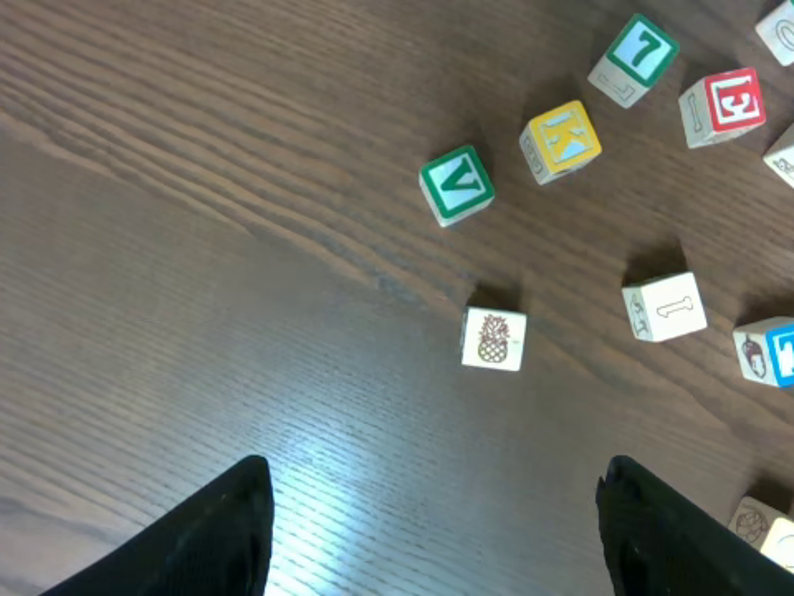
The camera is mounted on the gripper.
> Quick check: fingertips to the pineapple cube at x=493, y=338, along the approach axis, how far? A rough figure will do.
17 centimeters
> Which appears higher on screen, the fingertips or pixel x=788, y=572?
the fingertips
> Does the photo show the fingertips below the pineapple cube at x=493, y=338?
yes
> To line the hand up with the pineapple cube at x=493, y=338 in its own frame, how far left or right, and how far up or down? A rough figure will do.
right by 3 centimeters / down by 7 centimeters
